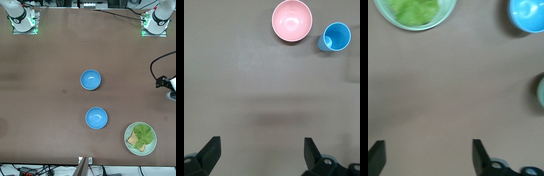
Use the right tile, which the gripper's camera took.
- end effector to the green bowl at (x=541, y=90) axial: 0.308 m
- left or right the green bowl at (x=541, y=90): right
